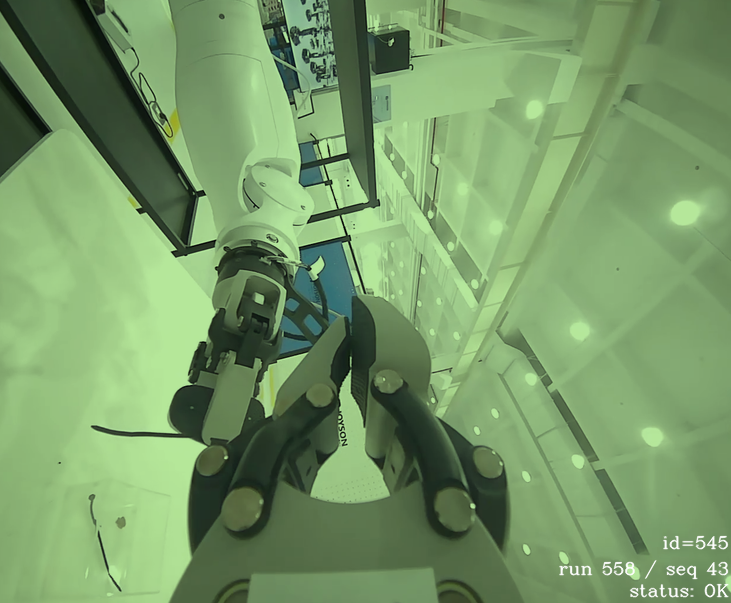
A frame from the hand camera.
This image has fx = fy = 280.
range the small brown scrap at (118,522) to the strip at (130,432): 0.1 metres
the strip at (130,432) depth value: 0.3 metres
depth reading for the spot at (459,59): 2.1 metres
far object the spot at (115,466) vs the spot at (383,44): the spot at (383,44)
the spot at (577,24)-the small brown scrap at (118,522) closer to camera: the small brown scrap at (118,522)
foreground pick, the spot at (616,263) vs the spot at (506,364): the spot at (616,263)
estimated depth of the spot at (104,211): 0.3 metres
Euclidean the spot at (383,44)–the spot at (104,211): 2.4 metres
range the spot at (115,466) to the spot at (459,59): 2.9 metres
